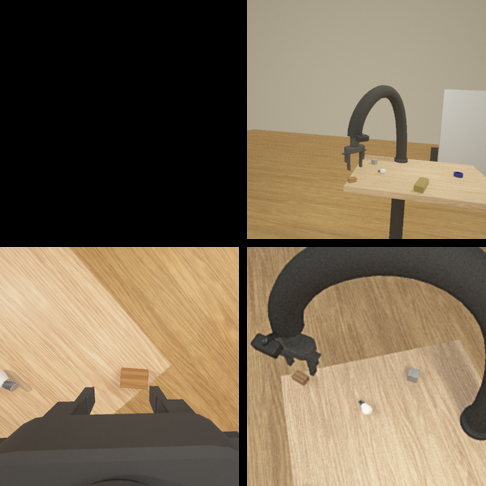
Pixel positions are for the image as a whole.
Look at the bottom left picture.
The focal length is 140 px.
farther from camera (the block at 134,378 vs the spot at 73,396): the spot at 73,396
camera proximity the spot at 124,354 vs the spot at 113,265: the spot at 124,354
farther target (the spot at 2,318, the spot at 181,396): the spot at 181,396
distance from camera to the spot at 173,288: 0.82 metres
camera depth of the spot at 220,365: 0.88 metres
